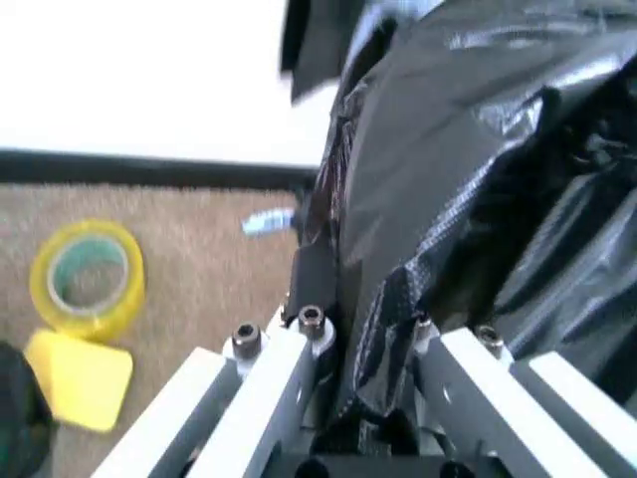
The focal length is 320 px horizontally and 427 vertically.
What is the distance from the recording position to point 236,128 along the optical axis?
477 mm

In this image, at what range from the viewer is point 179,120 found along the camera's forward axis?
1.453ft

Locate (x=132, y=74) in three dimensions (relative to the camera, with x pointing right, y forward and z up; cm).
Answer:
(-21.4, 37.8, 14.4)

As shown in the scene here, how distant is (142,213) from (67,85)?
0.539 feet

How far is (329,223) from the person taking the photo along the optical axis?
121 mm

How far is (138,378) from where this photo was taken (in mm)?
415

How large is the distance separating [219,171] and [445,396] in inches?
19.39

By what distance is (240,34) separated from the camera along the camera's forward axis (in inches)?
14.88

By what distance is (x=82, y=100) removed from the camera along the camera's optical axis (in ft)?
1.270

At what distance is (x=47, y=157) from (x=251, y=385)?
20.43 inches

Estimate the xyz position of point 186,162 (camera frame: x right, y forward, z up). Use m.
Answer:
(-0.199, 0.501, 0.088)

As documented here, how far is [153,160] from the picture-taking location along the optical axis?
484 millimetres

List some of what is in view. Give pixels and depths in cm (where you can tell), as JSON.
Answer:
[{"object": "yellow block", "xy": [81, 378], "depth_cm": 37.2}, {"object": "film", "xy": [448, 200]}, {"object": "yellow tape roll", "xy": [88, 280], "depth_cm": 42.5}]

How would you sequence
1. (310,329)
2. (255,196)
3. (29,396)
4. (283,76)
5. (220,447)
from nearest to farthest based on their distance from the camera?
1. (220,447)
2. (310,329)
3. (29,396)
4. (283,76)
5. (255,196)

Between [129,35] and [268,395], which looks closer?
[268,395]

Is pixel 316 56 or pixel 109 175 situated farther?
pixel 109 175

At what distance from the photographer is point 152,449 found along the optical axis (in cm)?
6.1

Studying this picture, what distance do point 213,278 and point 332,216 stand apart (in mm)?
416
